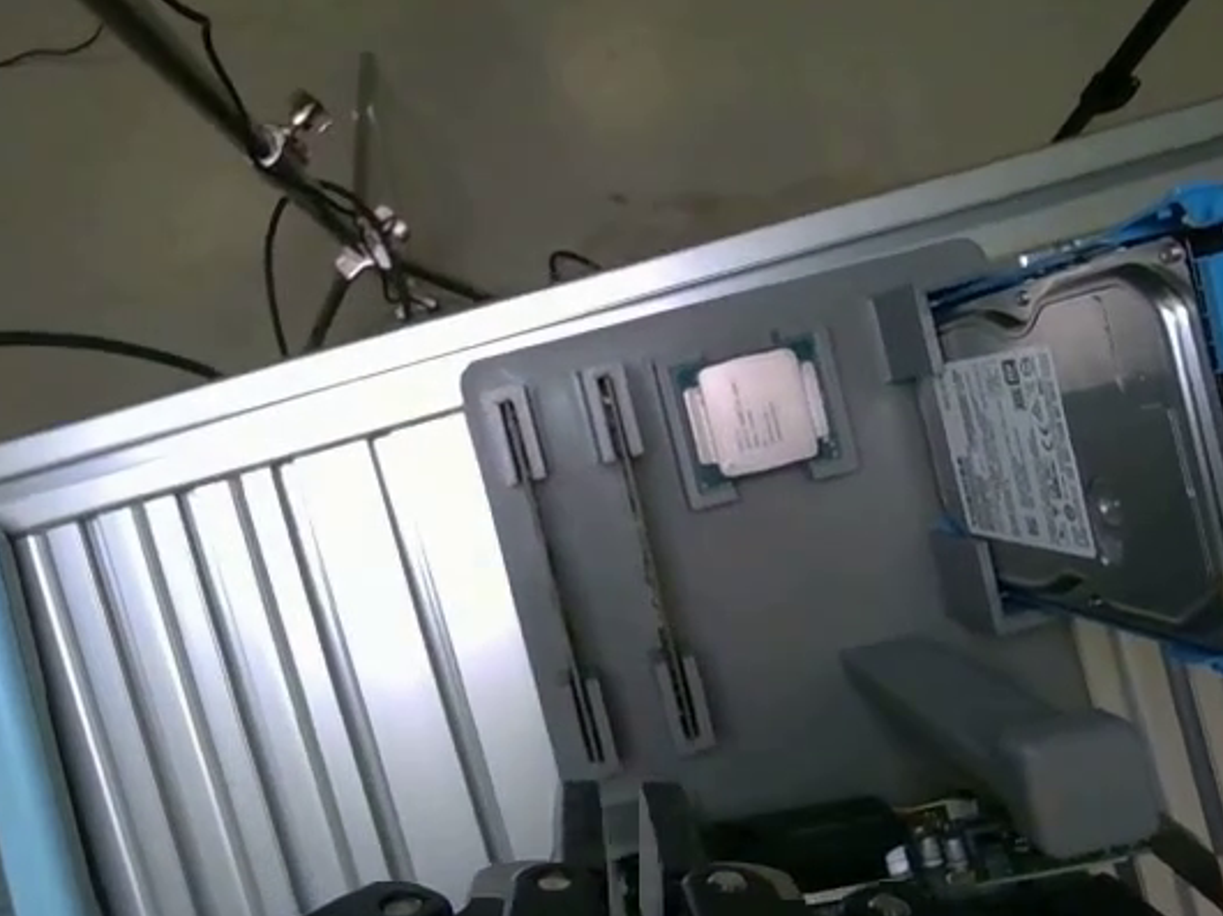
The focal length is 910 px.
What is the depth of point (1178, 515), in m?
0.215
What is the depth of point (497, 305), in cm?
35.5
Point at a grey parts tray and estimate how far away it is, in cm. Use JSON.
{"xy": [693, 601], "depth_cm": 34.9}
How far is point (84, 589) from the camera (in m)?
0.357
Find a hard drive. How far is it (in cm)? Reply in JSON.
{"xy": [1071, 404], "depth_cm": 24.6}
